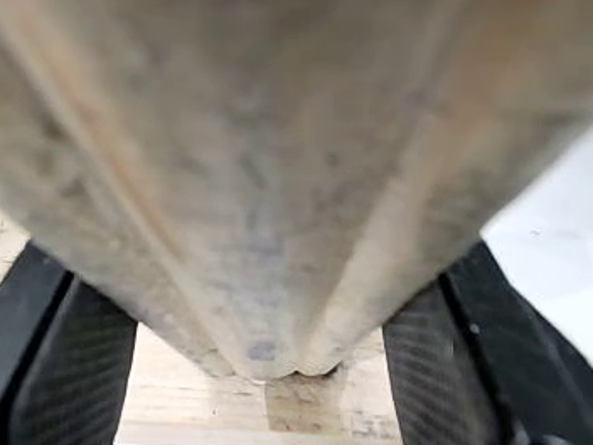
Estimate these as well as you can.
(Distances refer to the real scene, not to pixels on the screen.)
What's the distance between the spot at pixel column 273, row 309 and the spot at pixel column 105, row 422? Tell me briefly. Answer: About 29 mm apart.
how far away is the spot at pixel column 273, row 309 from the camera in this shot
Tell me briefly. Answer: It's roughly 72 mm from the lens.
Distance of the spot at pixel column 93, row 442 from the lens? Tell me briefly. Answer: Maybe 70 mm.
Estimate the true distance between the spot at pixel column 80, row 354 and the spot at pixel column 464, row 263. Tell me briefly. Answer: Around 51 mm, point to point.
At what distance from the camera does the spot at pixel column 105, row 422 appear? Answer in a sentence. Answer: The camera is 74 mm from the spot at pixel column 105, row 422.
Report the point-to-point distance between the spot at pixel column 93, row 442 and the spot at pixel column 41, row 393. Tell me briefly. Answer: Close to 16 mm.
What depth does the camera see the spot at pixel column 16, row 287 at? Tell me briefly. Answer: 64 mm from the camera.
